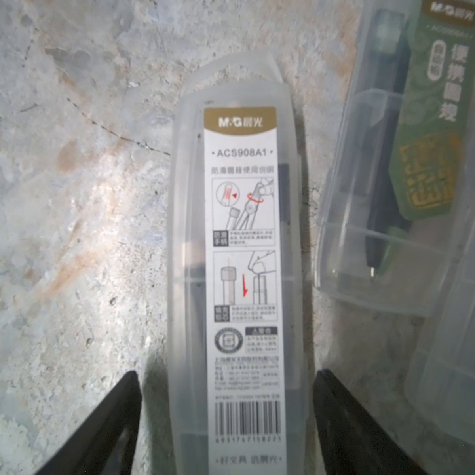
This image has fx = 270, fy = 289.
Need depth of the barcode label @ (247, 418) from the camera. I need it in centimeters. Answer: roughly 8.7 cm
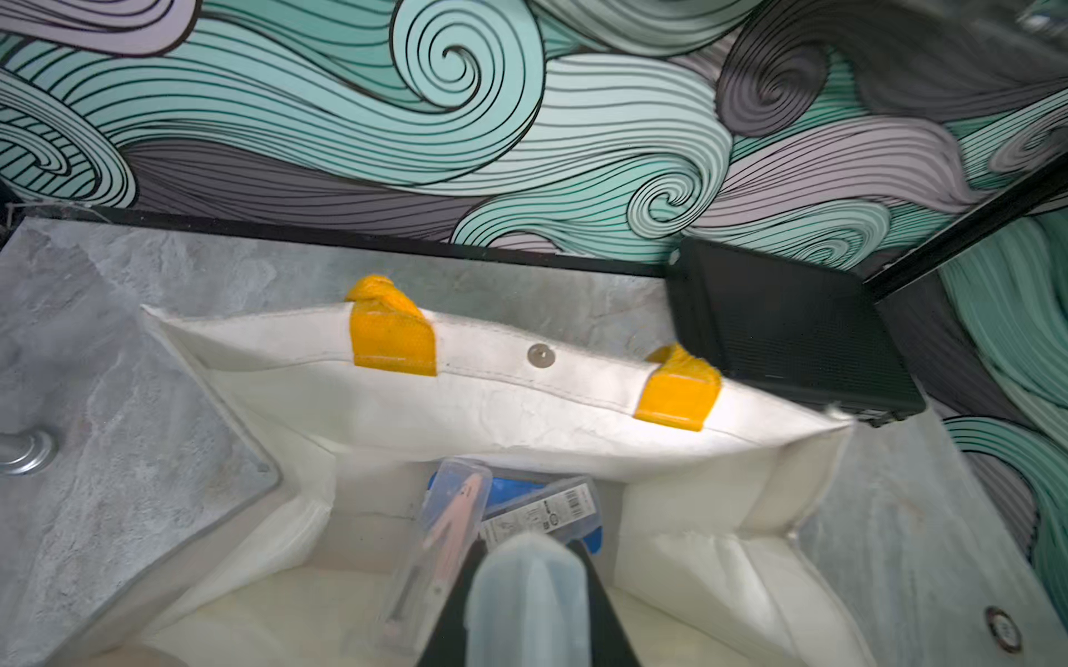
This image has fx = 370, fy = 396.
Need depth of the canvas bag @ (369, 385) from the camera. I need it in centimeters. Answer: roughly 18.7 cm
